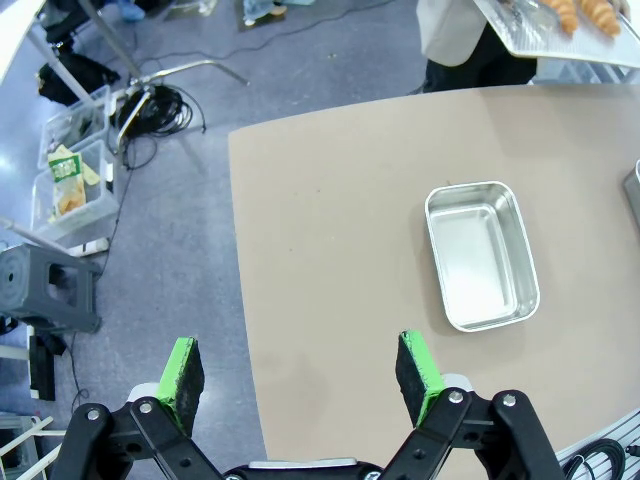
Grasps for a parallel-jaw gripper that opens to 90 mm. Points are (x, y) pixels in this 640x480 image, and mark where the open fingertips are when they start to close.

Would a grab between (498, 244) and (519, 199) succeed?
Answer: Yes

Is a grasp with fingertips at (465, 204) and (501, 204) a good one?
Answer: No

